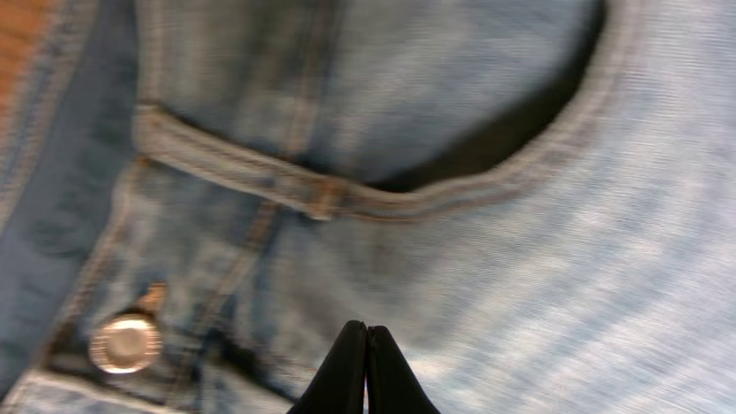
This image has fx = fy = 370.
> Checking: how far is the spot at (174, 101) from my camera right now in cm?
9.5 centimetres.
> How much distance separates the camera from the spot at (524, 206) in cm?
11.0 centimetres.
> Would you say the spot at (689, 181) lies more than 4.7 centimetres from where the camera is? True or false?
True.
> Distance of the spot at (605, 199) from the lens in cm?
11.0 centimetres.
